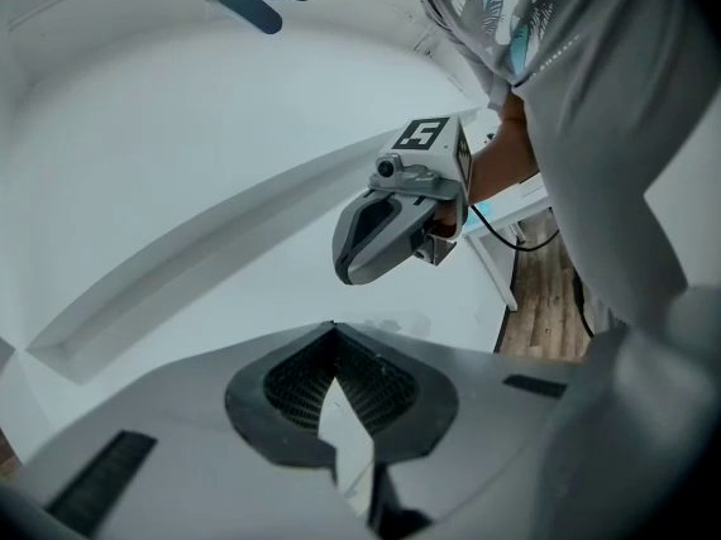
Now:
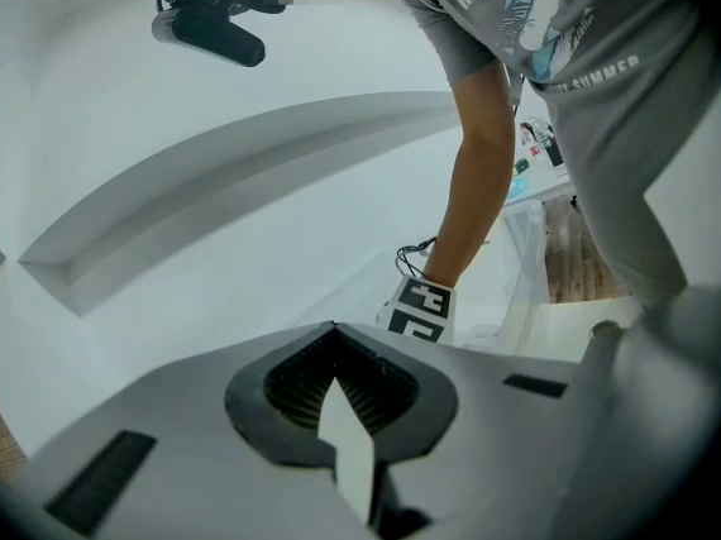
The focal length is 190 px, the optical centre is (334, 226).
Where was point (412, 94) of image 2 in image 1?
[347, 146]
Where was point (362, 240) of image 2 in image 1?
[300, 310]
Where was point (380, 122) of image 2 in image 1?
[319, 179]
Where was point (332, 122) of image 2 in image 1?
[262, 197]
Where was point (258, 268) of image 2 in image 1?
[208, 346]
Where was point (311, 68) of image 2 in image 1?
[228, 156]
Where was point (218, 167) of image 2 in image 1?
[163, 260]
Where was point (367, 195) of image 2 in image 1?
[304, 264]
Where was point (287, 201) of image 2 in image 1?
[226, 285]
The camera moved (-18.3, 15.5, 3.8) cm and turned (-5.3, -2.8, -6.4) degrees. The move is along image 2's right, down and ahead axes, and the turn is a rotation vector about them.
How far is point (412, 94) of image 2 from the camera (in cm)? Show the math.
In image 1: (347, 146)
Lens distortion: too large to triangulate
Depth by eye: about 62.3 cm
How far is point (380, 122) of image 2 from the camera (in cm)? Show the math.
In image 1: (319, 179)
Lens distortion: too large to triangulate
Depth by eye: about 69.8 cm
